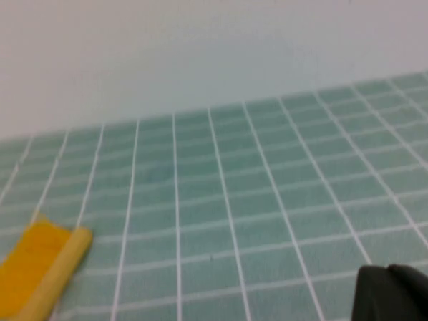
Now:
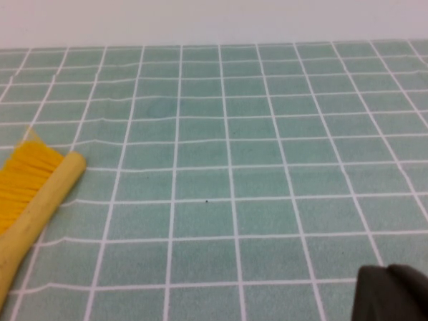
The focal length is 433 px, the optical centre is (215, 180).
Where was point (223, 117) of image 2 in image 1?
[219, 175]
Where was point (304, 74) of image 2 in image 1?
[292, 124]
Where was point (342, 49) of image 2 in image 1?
[325, 96]
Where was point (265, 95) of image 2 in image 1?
[257, 149]
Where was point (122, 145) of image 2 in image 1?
[125, 213]
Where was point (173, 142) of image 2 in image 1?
[174, 205]
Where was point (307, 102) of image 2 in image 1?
[298, 150]
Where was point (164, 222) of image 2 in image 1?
[171, 283]
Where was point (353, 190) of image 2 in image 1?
[353, 229]
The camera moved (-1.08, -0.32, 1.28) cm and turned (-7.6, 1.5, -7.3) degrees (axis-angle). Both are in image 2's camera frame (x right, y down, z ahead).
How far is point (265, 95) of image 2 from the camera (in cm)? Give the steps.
Same point in image 1: (257, 149)
Lens distortion: small
Corrected for the turn = (257, 149) rotated by (7.6, -1.5, 7.3) degrees = (254, 96)
Disparity in x = 254 - 265 = -11 px
Pixels from centre = 254 - 215 = 39 px
Depth = (focal length * move right - pixels from centre * move ahead) / disparity = (433 * (-1.08) - 39 * 1.28) / (-11) = (-467.64 - 49.92) / (-11) = -517.56 / (-11) = 47.1 cm
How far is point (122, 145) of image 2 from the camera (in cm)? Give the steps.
Same point in image 1: (125, 213)
Lens distortion: small
Corrected for the turn = (125, 213) rotated by (7.6, -1.5, 7.3) degrees = (113, 143)
Disparity in x = 113 - 122 = -9 px, too small to triangulate
Estimated depth ~ 40.7 cm
